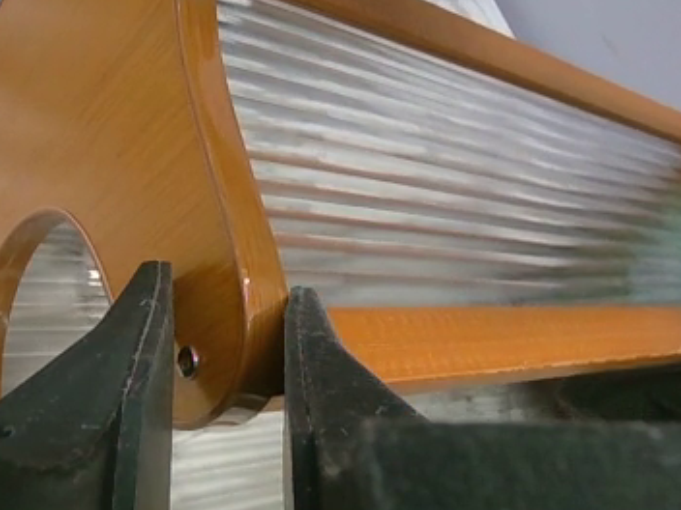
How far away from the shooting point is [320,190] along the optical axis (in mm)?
249

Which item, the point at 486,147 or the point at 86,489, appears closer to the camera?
the point at 86,489

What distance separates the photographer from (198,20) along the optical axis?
0.149m

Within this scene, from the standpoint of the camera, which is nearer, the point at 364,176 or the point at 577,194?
the point at 364,176

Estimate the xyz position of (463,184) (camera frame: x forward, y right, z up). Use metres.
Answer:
(0.309, 0.049, 0.029)

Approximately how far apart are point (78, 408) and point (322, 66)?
0.671 ft

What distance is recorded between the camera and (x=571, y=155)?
383 millimetres

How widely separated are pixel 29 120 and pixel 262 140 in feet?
0.236

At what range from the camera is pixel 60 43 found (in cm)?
18.0

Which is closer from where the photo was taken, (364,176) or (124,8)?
(124,8)

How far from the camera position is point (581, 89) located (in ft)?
1.312

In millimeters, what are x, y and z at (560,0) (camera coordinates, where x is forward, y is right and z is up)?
(819, 235, 274)

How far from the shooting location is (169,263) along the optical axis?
14.7 cm

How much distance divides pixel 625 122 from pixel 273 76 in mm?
260

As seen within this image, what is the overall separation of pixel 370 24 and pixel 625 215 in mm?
182

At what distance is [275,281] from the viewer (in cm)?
13.7

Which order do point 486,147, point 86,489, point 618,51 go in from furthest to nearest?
point 618,51
point 486,147
point 86,489

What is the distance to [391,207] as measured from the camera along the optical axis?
0.273 m

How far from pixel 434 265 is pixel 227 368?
0.158 meters

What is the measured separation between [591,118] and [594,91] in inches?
0.57

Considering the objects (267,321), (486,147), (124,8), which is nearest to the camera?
(267,321)

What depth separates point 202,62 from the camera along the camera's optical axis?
0.483 feet

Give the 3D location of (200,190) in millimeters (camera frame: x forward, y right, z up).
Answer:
(142, -27, 12)
